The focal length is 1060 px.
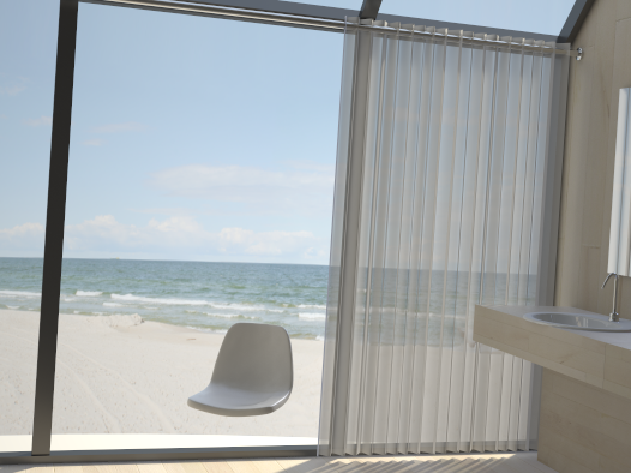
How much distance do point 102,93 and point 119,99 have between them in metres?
0.24

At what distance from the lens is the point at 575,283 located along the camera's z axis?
5.25 meters

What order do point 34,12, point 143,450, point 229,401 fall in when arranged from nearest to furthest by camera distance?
point 229,401, point 143,450, point 34,12

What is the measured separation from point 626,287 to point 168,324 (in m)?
11.0

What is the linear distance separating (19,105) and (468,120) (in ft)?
34.6

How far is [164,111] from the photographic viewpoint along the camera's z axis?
49.3 feet

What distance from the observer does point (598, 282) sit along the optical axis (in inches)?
199

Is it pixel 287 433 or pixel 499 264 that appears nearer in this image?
pixel 499 264

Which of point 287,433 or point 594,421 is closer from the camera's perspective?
point 594,421

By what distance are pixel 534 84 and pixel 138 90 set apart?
10.4 meters

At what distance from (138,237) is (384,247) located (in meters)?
10.4

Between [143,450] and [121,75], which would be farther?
[121,75]

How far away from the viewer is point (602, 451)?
470 centimetres

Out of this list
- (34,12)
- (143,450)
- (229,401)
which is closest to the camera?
(229,401)

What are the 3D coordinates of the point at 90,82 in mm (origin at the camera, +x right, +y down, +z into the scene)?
(-3074, -2121, 14802)

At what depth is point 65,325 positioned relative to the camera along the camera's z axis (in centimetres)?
1492

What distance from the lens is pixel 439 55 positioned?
16.7 feet

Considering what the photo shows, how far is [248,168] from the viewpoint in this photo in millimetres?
15221

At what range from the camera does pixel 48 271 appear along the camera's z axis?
15.7ft

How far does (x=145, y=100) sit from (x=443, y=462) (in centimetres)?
1068

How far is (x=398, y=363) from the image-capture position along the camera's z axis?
16.9ft

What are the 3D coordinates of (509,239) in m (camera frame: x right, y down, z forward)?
(0.96, 0.02, 5.24)

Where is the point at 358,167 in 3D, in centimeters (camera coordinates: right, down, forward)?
(20, -33, 502)
